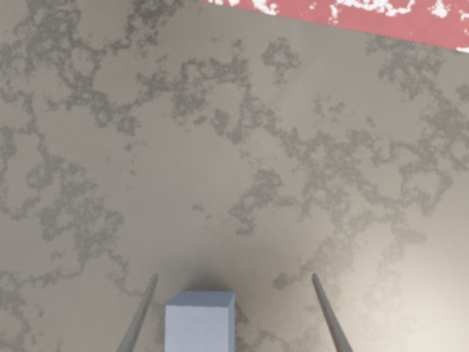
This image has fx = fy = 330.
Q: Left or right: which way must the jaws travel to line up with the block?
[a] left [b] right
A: [a] left
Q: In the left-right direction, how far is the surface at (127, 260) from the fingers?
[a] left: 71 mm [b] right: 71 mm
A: [a] left: 71 mm
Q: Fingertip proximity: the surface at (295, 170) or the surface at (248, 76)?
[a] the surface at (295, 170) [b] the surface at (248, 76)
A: [a] the surface at (295, 170)
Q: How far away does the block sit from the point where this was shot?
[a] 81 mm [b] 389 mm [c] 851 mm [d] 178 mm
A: [d] 178 mm
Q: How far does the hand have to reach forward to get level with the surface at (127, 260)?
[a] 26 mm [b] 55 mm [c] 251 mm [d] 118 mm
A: [b] 55 mm
